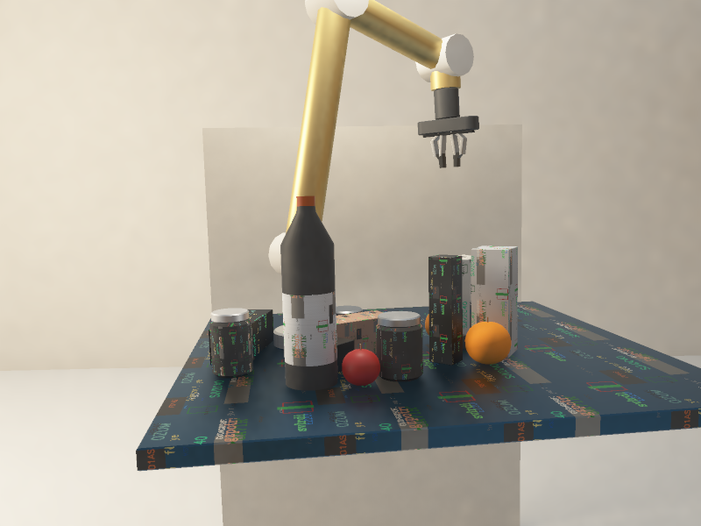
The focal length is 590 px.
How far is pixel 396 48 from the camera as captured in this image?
134.0cm

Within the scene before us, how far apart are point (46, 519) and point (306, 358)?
159.4 cm

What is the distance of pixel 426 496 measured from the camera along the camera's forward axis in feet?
6.022

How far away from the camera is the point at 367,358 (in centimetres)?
95.4

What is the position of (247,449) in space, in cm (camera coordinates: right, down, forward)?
(-13.2, 23.9, 76.4)

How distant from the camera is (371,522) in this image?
5.980 feet

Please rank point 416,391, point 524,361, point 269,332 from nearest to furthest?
point 416,391 → point 524,361 → point 269,332

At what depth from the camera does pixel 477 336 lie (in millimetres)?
1054

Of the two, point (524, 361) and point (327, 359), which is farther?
point (524, 361)

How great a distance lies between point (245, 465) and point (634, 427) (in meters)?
1.223

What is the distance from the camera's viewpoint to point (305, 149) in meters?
1.210

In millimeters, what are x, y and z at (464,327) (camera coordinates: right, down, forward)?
(246, 139, 1280)

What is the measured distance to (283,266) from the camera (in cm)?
95.6

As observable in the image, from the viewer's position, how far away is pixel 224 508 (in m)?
1.762

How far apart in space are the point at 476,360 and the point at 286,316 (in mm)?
360

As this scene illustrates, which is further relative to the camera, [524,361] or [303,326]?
[524,361]

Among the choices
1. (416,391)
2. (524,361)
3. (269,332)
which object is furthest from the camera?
(269,332)

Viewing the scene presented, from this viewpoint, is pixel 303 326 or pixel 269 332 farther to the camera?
pixel 269 332

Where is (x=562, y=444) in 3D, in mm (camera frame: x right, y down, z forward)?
(892, 762, 2503)

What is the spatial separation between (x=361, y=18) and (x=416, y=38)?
0.485ft

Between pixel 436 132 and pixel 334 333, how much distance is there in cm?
68.1

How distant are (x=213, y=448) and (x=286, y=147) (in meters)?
1.073

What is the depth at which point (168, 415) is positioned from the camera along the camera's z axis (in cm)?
85.9
